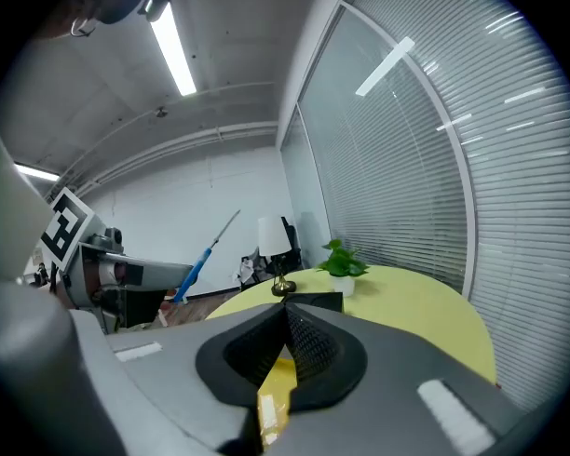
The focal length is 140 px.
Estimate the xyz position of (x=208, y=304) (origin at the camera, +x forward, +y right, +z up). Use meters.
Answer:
(2.055, -1.320, -1.314)

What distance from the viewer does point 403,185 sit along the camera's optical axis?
54.4cm

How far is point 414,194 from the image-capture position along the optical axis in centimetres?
49.7

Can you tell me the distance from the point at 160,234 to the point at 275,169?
2573 mm

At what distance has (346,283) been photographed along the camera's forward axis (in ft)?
1.629

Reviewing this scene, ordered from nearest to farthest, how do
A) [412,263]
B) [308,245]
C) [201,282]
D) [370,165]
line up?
[412,263] < [370,165] < [308,245] < [201,282]

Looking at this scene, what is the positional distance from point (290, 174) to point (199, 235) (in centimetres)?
194.1

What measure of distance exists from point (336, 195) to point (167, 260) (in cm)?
303.6

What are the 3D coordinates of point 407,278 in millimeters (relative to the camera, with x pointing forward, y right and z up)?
(479, 538, -221)

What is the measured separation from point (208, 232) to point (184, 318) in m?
1.504

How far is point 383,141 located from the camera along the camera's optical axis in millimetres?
578

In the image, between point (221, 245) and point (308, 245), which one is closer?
point (308, 245)

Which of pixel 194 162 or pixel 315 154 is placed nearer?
pixel 315 154

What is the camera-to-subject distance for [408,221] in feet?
1.833

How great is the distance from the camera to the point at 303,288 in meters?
0.663

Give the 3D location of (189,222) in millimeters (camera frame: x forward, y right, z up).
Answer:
(2316, -1768, 100)

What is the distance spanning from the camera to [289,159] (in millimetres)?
2098

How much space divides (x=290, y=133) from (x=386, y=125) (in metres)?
1.565

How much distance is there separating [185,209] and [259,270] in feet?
5.812

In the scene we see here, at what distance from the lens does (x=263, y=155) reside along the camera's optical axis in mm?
2591

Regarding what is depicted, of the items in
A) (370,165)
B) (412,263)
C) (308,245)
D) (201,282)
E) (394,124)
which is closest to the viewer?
(394,124)

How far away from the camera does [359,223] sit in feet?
3.038

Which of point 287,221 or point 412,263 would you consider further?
point 287,221
